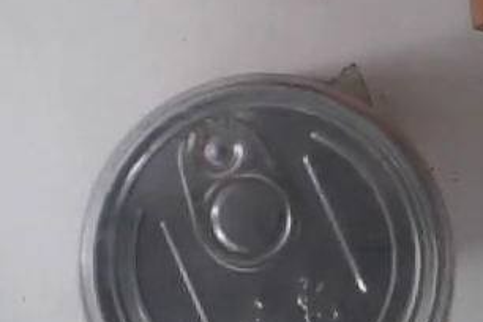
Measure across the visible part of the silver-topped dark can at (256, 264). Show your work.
Physical size ≈ 7.3 cm
Edges: (79, 264), (453, 264)
Size in the image = 453 - 79 = 374 px
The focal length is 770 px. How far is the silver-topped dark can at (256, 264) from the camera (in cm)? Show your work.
Distance from the camera = focal length · physical size / size in the image = 770 · 7.3 / 374 = 15.0 cm
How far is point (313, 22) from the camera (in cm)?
27.9
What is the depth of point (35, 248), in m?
0.28
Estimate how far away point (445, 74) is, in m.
0.28
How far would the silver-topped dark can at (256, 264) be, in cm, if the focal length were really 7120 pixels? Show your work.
Distance from the camera = focal length · physical size / size in the image = 7120 · 7.3 / 374 = 139.0 cm
